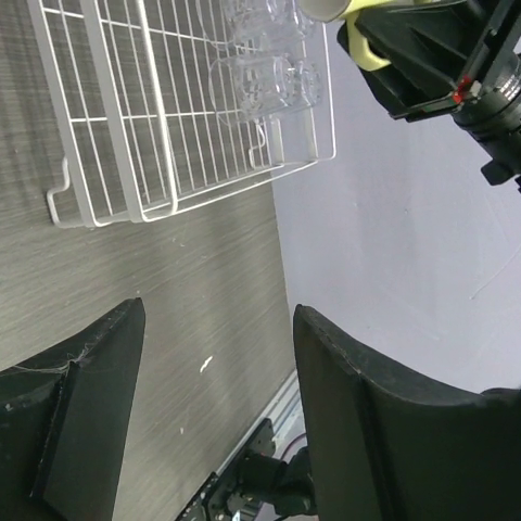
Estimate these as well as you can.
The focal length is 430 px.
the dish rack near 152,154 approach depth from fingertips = 326 millimetres
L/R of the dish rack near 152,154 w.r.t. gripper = Left
